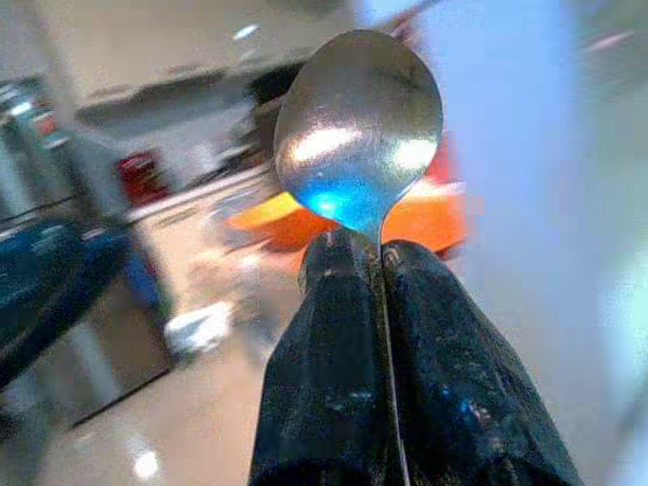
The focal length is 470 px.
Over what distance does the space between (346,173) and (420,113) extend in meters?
0.025

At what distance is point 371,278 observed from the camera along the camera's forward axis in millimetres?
80

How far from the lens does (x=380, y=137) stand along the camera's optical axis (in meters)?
0.115

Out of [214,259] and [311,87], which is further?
[214,259]

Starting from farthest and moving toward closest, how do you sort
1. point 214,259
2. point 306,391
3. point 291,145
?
point 214,259 > point 291,145 > point 306,391

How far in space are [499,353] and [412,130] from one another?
0.068 metres

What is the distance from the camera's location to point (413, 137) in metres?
0.117

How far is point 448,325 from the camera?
0.216 feet

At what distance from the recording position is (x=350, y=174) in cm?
11.5

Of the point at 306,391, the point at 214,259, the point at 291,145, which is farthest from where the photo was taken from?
the point at 214,259

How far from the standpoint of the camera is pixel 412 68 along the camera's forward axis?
120mm

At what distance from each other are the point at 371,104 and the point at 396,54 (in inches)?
0.68

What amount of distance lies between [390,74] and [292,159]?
0.033 meters

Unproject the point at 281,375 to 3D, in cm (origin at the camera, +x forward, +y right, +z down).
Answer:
(6.4, -0.6, 1.8)

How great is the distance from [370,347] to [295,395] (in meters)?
0.012

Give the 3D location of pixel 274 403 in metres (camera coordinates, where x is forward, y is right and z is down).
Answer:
(0.063, -0.006, 0.021)

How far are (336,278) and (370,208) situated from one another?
0.141ft

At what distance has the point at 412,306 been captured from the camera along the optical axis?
0.230 feet

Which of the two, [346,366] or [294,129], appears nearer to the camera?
[346,366]

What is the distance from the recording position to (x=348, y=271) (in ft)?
0.256

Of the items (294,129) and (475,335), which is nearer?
(475,335)

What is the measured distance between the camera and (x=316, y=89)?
0.394ft

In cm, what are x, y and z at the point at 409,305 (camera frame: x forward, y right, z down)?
(7.1, 1.3, 0.9)
